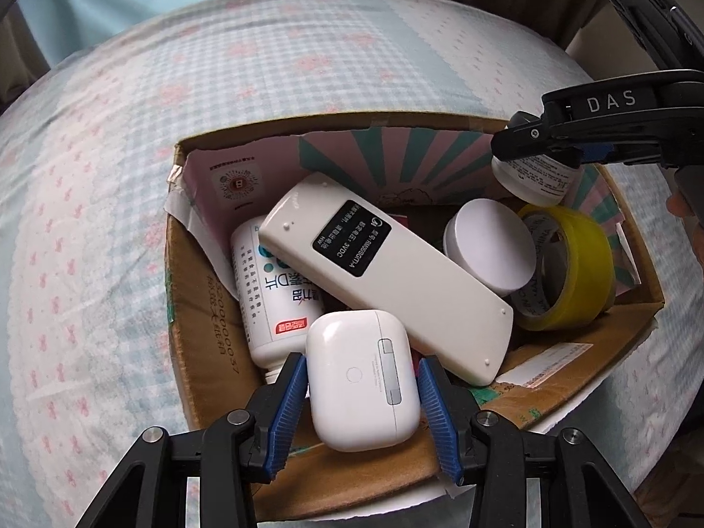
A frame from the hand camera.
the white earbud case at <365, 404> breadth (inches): 1.6
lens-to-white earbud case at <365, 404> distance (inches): 4.1
